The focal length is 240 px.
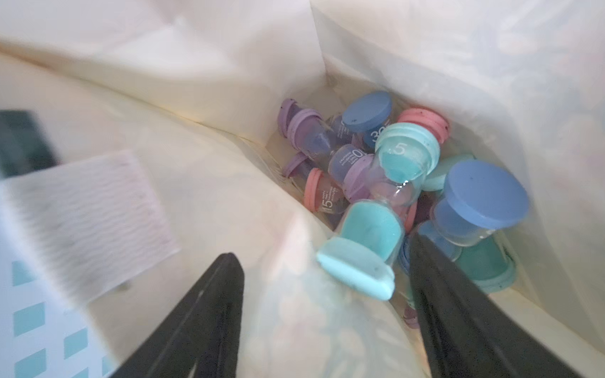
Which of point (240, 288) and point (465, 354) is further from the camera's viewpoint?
point (240, 288)

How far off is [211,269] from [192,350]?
0.02 metres

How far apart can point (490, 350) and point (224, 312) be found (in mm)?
76

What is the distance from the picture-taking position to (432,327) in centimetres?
8.0

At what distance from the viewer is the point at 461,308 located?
0.204 ft

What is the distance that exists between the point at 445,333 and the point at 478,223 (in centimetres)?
7.5

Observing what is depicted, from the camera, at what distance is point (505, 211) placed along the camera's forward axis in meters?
0.12

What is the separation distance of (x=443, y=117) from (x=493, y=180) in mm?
57

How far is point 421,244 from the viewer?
3.47 inches

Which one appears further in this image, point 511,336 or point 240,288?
point 240,288

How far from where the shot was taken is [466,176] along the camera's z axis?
13.4 cm

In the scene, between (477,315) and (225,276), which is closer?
(477,315)

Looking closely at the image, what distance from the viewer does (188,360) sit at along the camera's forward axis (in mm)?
62

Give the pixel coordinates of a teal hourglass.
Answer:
[379, 221]

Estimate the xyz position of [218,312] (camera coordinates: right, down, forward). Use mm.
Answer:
(-28, 38, 79)

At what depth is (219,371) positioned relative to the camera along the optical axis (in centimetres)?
7.7

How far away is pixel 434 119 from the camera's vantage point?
0.17m

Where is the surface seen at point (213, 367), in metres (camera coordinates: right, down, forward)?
(-0.028, 0.053, 0.076)
